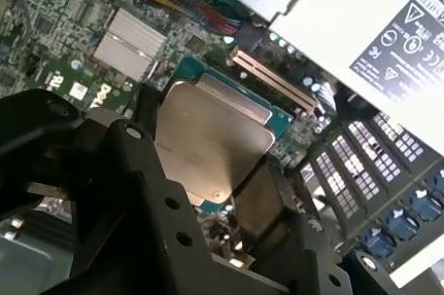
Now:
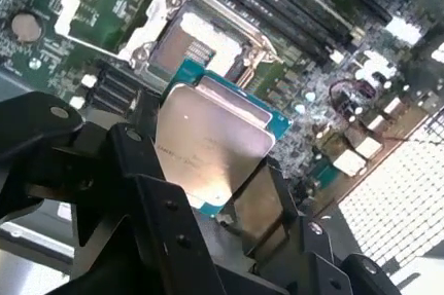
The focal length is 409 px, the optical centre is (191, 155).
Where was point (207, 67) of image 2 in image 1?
hidden
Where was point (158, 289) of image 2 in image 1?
on the gripper
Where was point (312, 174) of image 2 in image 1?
hidden
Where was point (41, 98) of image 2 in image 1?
on the gripper
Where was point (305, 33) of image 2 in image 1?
hidden
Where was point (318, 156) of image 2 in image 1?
hidden
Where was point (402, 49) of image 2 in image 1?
hidden
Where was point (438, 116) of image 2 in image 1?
hidden
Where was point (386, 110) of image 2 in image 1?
hidden
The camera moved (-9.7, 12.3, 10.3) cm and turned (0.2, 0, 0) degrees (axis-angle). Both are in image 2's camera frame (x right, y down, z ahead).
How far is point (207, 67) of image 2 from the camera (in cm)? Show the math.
Match in image 1: hidden, so can't triangulate
Depth ≈ 31.0 cm
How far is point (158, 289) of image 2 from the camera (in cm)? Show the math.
Match in image 1: it moves with the camera, so can't triangulate
Depth ≈ 6.9 cm
